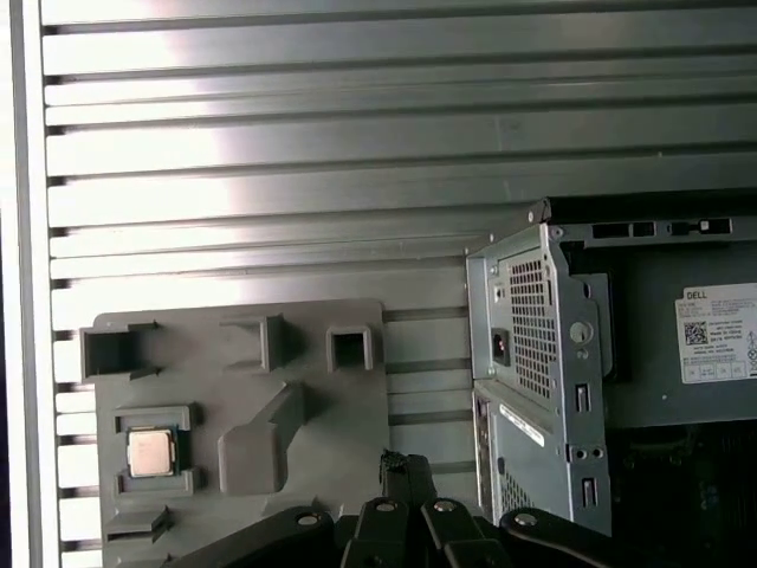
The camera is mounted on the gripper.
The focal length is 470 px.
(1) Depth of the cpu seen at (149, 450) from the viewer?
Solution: Roughly 33.4cm.
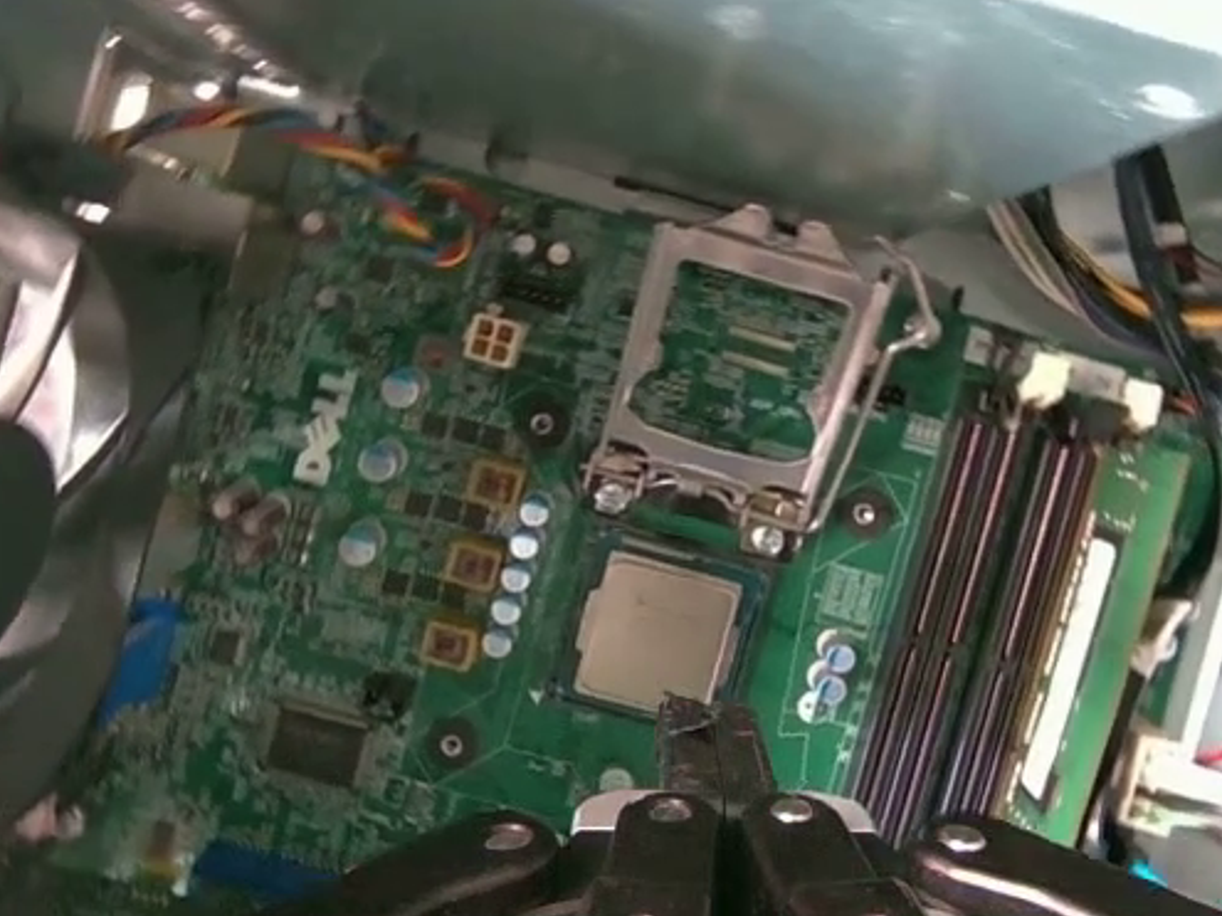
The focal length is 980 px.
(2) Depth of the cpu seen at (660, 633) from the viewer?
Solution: Roughly 21.4cm.
